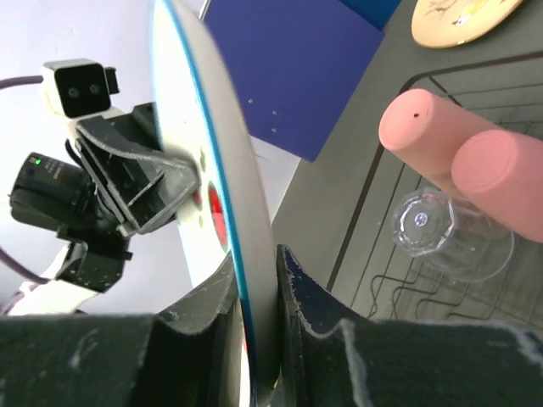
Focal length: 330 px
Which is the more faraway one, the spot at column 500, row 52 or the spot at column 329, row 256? the spot at column 329, row 256
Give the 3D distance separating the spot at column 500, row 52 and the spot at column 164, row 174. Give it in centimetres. 44 centimetres
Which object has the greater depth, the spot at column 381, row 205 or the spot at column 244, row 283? the spot at column 381, row 205
